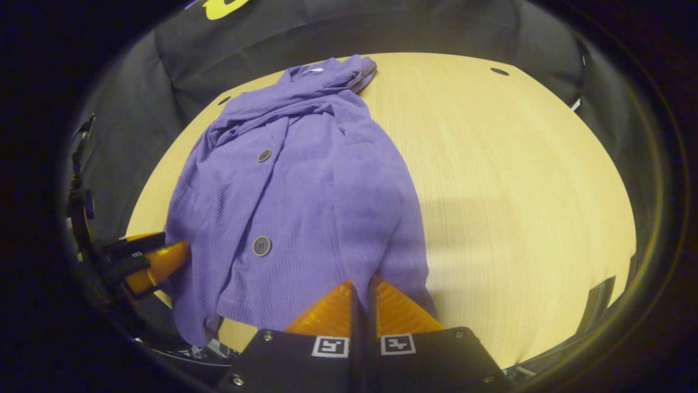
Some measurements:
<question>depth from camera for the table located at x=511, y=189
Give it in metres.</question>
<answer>0.153 m.</answer>
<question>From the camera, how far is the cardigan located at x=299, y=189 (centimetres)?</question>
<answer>19.7 cm.</answer>
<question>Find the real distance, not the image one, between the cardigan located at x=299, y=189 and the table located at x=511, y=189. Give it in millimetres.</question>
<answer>218 mm.</answer>
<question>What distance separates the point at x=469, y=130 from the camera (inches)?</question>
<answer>8.2 in.</answer>
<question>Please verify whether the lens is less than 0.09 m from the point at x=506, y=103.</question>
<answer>No.</answer>
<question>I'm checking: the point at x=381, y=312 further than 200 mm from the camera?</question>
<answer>No.</answer>
